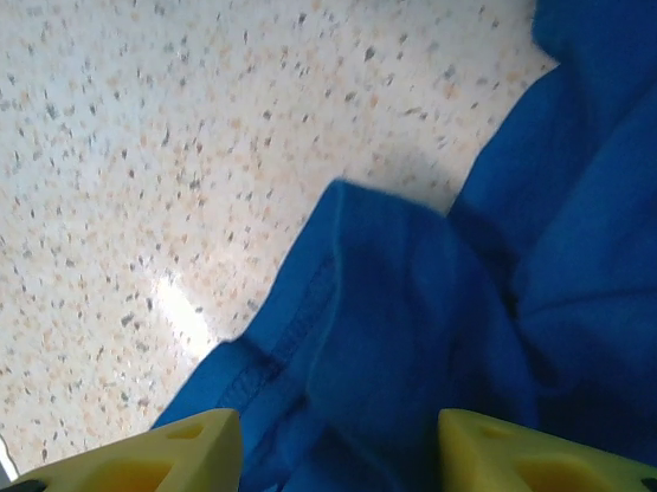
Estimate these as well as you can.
Prompt: Pick the farther one: pixel (484, 322) or pixel (210, 201). Use a full sentence.
Response: Ranking pixel (484, 322) and pixel (210, 201) by depth, the farther comes out as pixel (210, 201).

Prompt: How far is pixel (1, 107) beyond pixel (491, 426) as seen from the camera? (in m) Use a full sentence.
Response: In this image, pixel (1, 107) is behind pixel (491, 426) by roughly 0.103 m.

Prompt: Can you estimate how far pixel (26, 364) is from pixel (484, 322)? (in m) Use a full sentence.
Response: The estimated distance from pixel (26, 364) to pixel (484, 322) is 0.163 m.

Prompt: what depth is pixel (347, 109) at
(in m) Use a full sentence.
Response: The depth of pixel (347, 109) is 0.155 m.

Prompt: Is pixel (114, 17) in excess of 0.25 m from the lens?
Response: No.

Prompt: Tell me the distance from the viewpoint to pixel (26, 364). (in m) Use a full sentence.
Response: Pixel (26, 364) lies at roughly 0.169 m from the camera.

